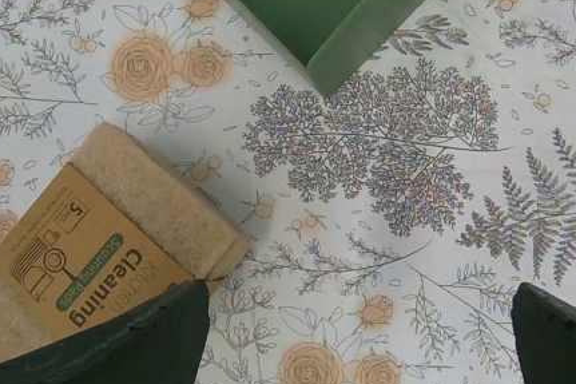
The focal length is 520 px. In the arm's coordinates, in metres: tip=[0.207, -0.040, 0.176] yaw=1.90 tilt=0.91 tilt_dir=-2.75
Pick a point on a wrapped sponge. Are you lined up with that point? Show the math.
Wrapped sponge: at (82, 250)
Spot straight below the gripper: (380, 269)
Offset right in the image ≈ -0.155 m
Offset up in the image ≈ 0.010 m
Image right, in the arm's axes = (cos(yaw), sin(yaw)) = (cos(1.90), sin(1.90)) = (-0.323, 0.946)
Image up, in the arm's axes = (-sin(yaw), cos(yaw)) = (-0.946, -0.323)
Move = offset right × image right + offset up × image up = -0.155 × (-0.323, 0.946) + 0.010 × (-0.946, -0.323) = (0.041, -0.150) m
Goal = tip + move = (0.207, -0.040) + (0.041, -0.150) = (0.248, -0.190) m
Length of the move = √(0.041² + (-0.150)²) = 0.156 m
Lined up (within 0.02 m)? 0.156 ≥ 0.02, so no
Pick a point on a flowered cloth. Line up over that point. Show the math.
Flowered cloth: at (376, 154)
Spot straight below the gripper: (380, 269)
Offset right in the image ≈ -0.004 m
Offset up in the image ≈ 0.069 m
Image right, in the arm's axes = (cos(yaw), sin(yaw)) = (cos(1.90), sin(1.90)) = (-0.323, 0.946)
Image up, in the arm's axes = (-sin(yaw), cos(yaw)) = (-0.946, -0.323)
Move = offset right × image right + offset up × image up = -0.004 × (-0.323, 0.946) + 0.069 × (-0.946, -0.323) = (-0.064, -0.026) m
Goal = tip + move = (0.207, -0.040) + (-0.064, -0.026) = (0.143, -0.066) m
Length of the move = √((-0.064)² + (-0.026)²) = 0.069 m
Lined up before the move (within 0.02 m)? 0.069 ≥ 0.02, so no
